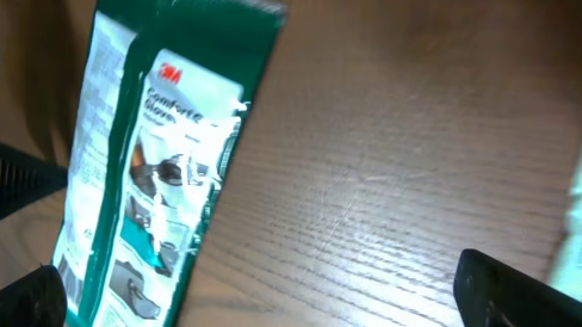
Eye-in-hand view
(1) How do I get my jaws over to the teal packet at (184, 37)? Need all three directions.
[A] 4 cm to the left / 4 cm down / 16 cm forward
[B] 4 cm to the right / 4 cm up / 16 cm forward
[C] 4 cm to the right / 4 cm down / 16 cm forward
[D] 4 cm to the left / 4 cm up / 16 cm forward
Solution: D
